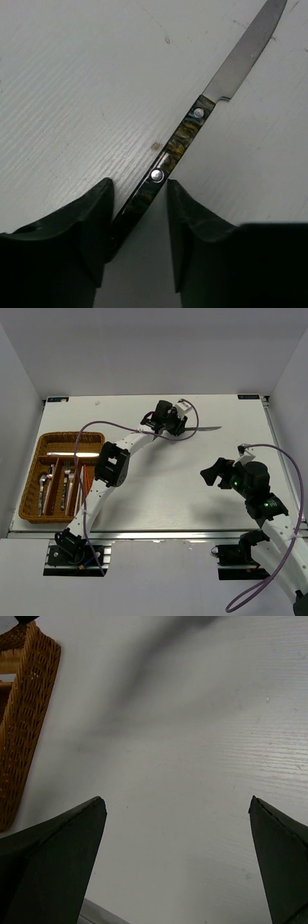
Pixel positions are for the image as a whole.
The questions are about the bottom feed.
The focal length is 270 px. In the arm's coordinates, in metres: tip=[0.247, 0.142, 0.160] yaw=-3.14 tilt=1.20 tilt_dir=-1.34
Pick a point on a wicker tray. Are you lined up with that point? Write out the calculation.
Wicker tray: at (29, 707)
Spot straight below the gripper: (253, 821)
Gap right in the image ≈ -0.375 m
Gap up in the image ≈ 0.203 m
Image right, in the arm's axes = (cos(yaw), sin(yaw)) = (cos(-3.14), sin(-3.14)) = (-1.000, -0.002)
Image up, in the arm's axes = (-sin(yaw), cos(yaw)) = (0.002, -1.000)
Move = gap right × image right + gap up × image up = -0.375 × (-1.000, -0.002) + 0.203 × (0.002, -1.000) = (0.375, -0.202) m
New position = tip + move = (0.247, 0.142) + (0.375, -0.202) = (0.622, -0.060) m
Distance to move = √(0.375² + (-0.202)²) = 0.426 m
Lined up (within 0.02 m)? 0.426 ≥ 0.02, so no
